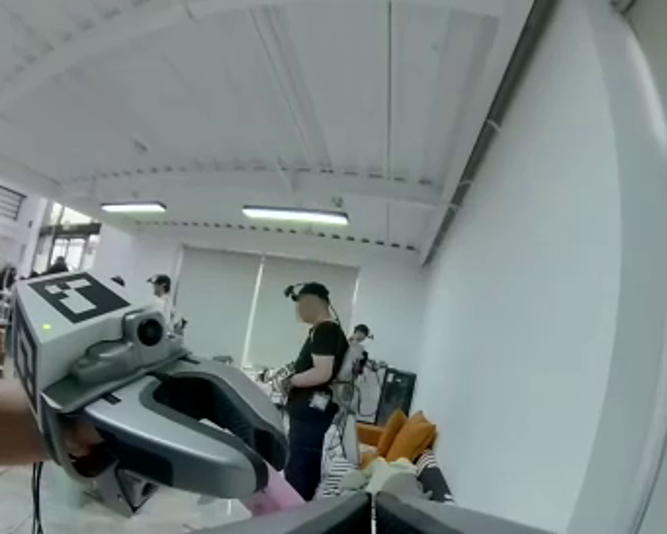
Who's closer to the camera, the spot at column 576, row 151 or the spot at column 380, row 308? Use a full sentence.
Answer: Depth-wise, of the spot at column 576, row 151 and the spot at column 380, row 308, the nearer is the spot at column 576, row 151.
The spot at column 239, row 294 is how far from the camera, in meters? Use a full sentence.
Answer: The spot at column 239, row 294 has a depth from the camera of 4.23 m.
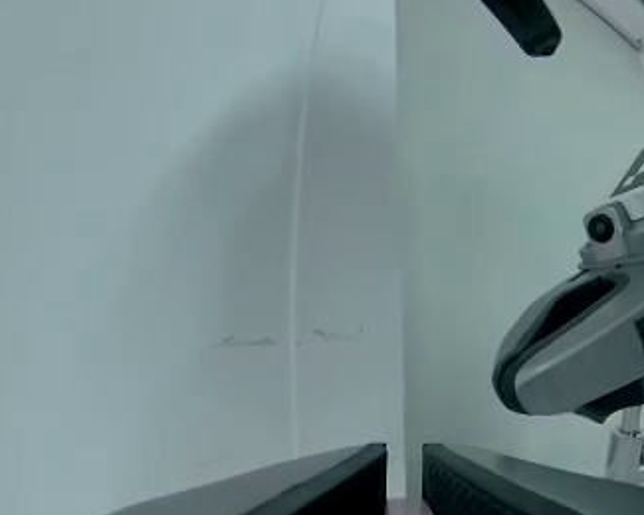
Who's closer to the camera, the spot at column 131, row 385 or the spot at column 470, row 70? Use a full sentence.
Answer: Depth-wise, of the spot at column 131, row 385 and the spot at column 470, row 70, the nearer is the spot at column 131, row 385.
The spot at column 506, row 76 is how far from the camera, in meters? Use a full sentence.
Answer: The spot at column 506, row 76 has a depth from the camera of 0.59 m.
